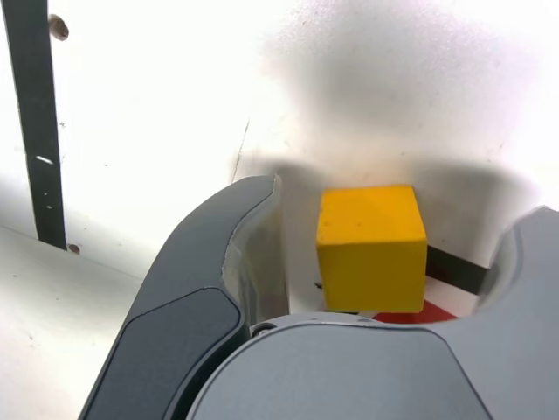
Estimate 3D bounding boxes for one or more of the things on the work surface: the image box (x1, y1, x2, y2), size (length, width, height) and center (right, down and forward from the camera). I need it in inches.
1. yellow cube: [317, 186, 427, 312]; [1.6, 1.5, 1.7]; [1.5, 0.6, 5.9] in

